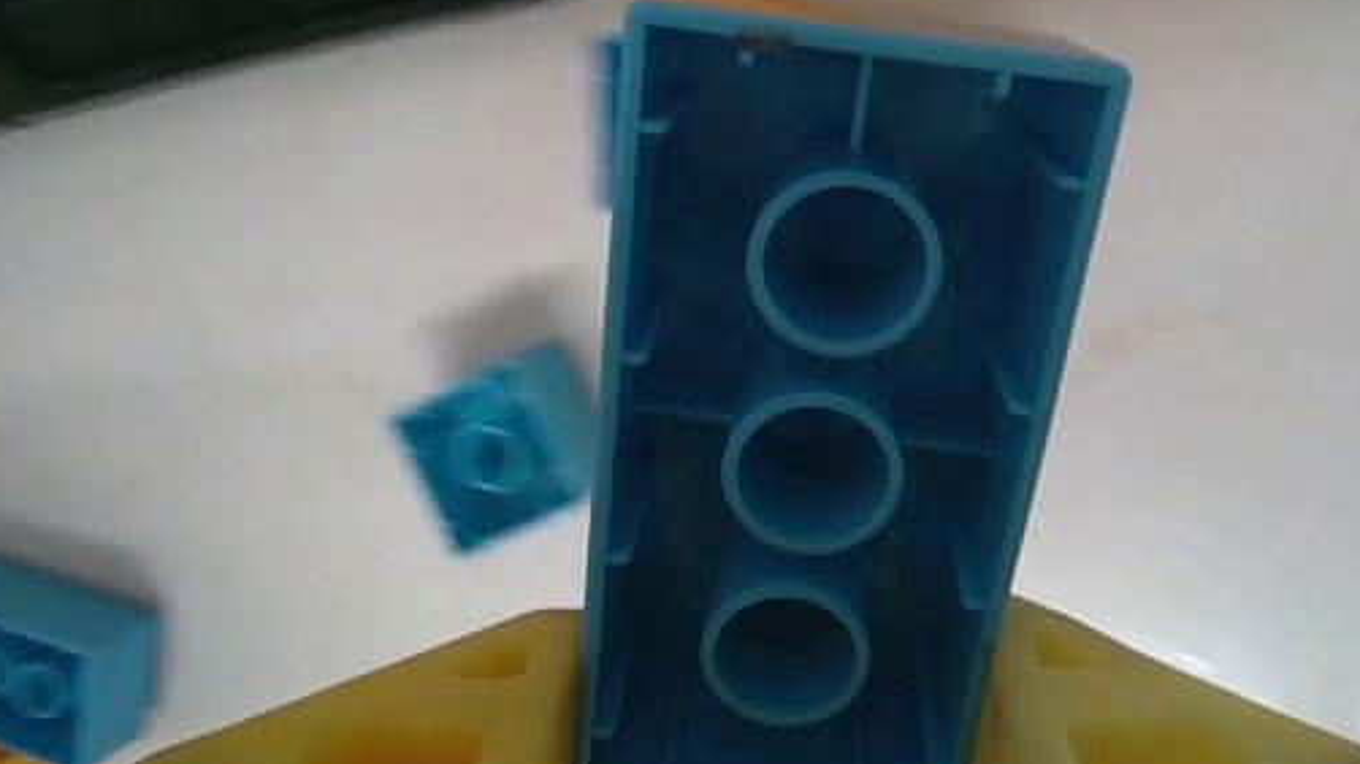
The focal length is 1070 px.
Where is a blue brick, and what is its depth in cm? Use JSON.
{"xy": [833, 581], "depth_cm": 8.4}
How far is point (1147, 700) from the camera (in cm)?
7.4
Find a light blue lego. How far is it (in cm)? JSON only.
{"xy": [502, 448], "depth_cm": 20.8}
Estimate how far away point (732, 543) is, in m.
0.09
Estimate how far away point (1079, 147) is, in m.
0.07
